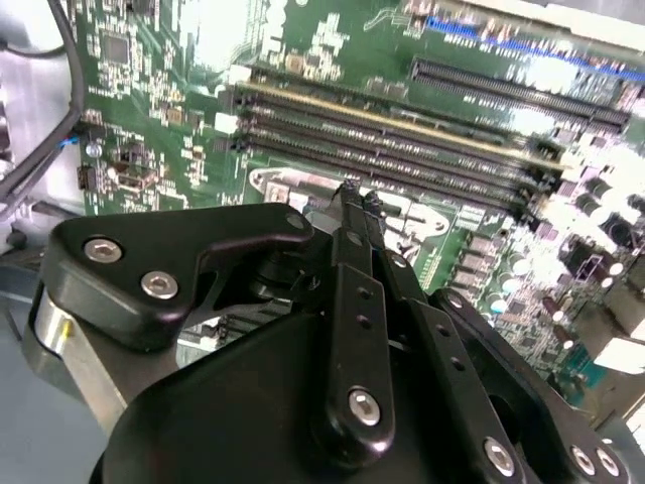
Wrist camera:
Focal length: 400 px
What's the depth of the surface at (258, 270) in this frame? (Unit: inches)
4.2 in
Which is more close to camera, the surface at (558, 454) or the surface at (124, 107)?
the surface at (558, 454)
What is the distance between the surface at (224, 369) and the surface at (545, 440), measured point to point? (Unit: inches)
2.6 in
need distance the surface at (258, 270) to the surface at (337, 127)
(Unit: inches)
3.9 in
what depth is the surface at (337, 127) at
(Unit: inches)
7.2 in
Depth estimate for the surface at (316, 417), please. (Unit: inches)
2.5 in
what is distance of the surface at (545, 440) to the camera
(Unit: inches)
3.2 in
